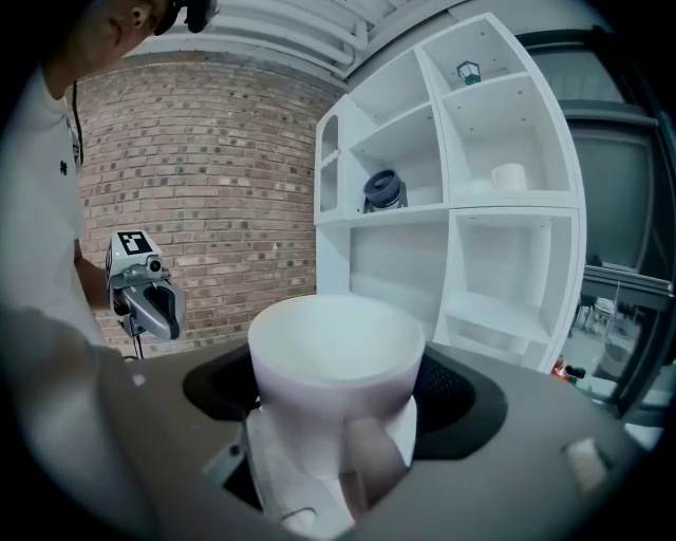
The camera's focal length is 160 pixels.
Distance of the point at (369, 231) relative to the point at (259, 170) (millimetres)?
Approximately 741 mm.

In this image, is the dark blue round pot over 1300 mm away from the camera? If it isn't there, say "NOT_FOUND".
nope

